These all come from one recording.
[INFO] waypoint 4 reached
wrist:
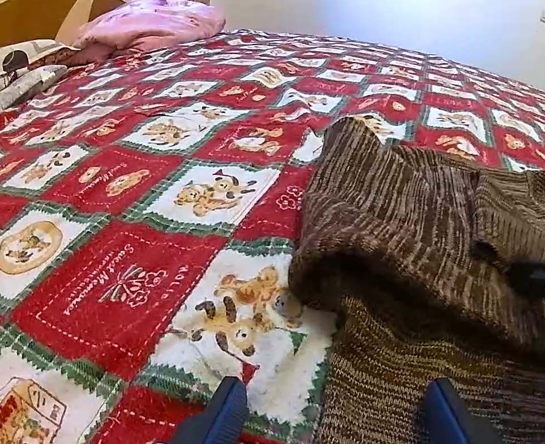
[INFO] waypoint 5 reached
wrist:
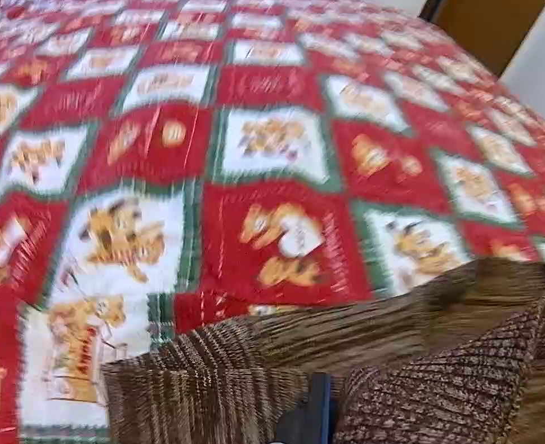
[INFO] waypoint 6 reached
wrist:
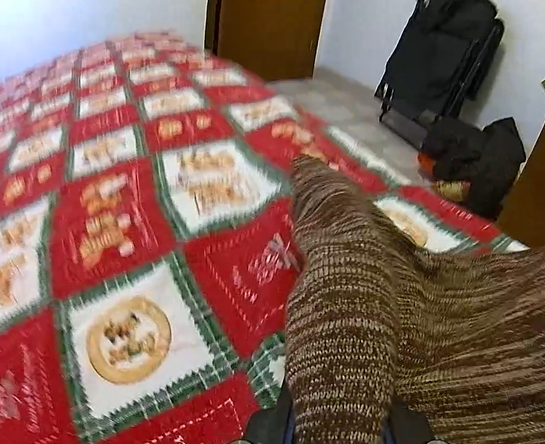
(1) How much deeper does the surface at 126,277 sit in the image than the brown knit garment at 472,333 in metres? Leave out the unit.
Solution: 0.099
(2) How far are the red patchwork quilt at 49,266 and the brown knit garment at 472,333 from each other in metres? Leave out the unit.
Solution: 0.251
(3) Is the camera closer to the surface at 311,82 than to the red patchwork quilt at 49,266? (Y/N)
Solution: N
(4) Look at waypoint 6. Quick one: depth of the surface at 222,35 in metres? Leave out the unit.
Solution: 1.985
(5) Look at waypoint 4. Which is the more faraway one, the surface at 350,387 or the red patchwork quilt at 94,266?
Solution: red patchwork quilt at 94,266
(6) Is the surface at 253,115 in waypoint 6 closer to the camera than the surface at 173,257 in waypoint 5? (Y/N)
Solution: N
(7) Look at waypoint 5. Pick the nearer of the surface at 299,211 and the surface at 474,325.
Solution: surface at 474,325
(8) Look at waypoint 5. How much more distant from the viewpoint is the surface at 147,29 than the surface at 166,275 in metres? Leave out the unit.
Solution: 0.244
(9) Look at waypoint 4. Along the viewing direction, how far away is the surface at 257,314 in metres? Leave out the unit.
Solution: 0.140
